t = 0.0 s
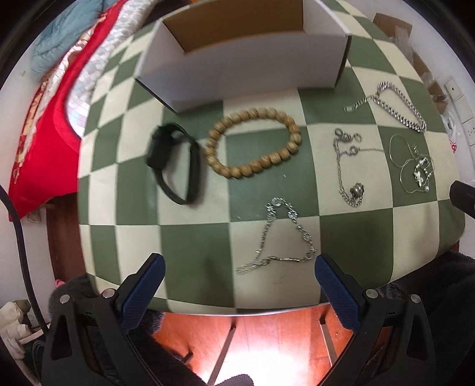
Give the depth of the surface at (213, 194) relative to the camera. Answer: approx. 6.3in
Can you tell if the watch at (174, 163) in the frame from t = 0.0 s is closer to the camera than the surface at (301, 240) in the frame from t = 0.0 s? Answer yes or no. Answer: no
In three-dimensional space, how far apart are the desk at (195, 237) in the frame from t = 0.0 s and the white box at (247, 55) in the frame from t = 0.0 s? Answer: approx. 6.3in
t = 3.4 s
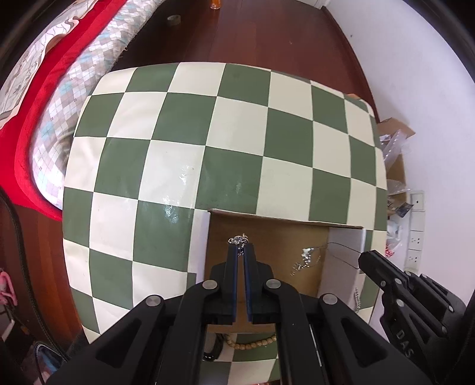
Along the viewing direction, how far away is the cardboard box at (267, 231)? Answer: approx. 8.9in
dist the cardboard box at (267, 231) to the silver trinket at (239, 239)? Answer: approx. 3.9in
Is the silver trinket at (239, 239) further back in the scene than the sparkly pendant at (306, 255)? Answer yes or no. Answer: no
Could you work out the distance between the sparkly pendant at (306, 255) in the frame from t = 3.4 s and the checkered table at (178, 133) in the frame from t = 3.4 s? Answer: approx. 9.3in
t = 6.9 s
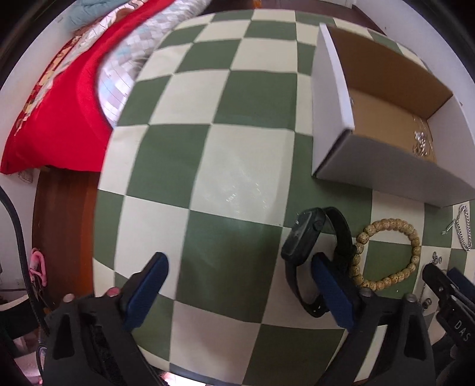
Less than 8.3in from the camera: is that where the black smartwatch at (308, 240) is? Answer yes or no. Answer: yes
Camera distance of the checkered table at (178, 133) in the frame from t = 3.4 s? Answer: approx. 8.5in
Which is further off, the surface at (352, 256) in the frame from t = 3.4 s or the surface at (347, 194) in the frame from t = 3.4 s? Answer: the surface at (347, 194) in the frame from t = 3.4 s
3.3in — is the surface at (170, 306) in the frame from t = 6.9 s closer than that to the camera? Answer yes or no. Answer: no
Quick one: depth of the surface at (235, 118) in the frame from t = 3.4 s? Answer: approx. 9.0in
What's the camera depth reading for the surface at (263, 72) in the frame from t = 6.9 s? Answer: approx. 6.3in
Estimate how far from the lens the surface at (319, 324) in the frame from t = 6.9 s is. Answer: approx. 4.4in
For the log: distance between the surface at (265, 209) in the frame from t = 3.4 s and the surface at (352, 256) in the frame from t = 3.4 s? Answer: approx. 5.0in
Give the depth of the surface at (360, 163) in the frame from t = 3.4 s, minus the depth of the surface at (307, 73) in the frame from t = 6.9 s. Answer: 4.3in
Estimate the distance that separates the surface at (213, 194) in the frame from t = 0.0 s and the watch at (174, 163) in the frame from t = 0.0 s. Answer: approx. 2.1in
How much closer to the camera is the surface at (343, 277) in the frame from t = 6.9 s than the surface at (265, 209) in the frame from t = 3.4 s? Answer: 5.9in
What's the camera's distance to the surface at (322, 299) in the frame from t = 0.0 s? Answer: approx. 5.2in
